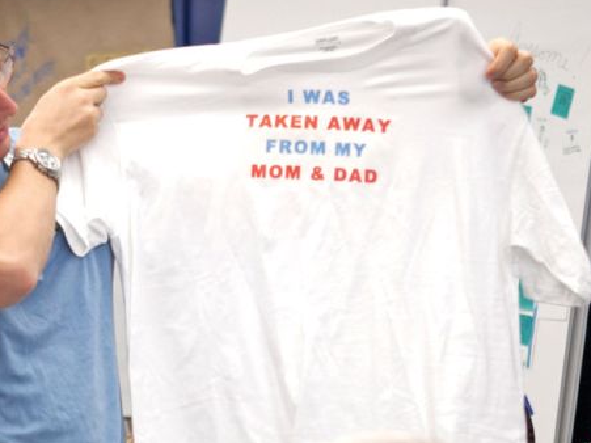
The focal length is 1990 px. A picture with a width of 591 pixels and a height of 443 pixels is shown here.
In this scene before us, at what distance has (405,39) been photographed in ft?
8.84

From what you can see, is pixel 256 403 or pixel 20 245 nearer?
pixel 20 245

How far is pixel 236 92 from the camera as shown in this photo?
2.71 metres

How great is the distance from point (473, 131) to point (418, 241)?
0.17m

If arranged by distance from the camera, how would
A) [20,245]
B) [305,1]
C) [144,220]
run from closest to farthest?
1. [20,245]
2. [144,220]
3. [305,1]

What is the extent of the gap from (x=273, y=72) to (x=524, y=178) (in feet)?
1.22

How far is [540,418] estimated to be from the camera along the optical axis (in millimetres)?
5569

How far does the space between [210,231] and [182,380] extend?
203mm

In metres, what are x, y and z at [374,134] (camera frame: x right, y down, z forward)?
(0.11, -0.12, 2.71)

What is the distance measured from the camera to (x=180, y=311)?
2.63 metres

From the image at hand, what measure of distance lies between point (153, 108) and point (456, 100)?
41 cm

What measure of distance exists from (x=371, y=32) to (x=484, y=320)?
0.42 metres

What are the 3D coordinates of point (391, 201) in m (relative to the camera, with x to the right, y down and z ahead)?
(0.13, -0.03, 2.70)

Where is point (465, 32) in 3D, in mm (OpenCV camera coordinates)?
(229, -254, 2673)

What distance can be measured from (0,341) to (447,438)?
687mm

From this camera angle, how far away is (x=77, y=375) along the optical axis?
2303 millimetres

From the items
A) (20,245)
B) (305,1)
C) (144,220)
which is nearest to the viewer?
(20,245)

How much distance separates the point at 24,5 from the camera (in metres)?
7.76

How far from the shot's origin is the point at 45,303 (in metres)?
2.31

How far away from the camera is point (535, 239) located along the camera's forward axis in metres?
2.71

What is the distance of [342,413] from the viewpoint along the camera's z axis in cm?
265

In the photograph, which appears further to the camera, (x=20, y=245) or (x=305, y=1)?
(x=305, y=1)
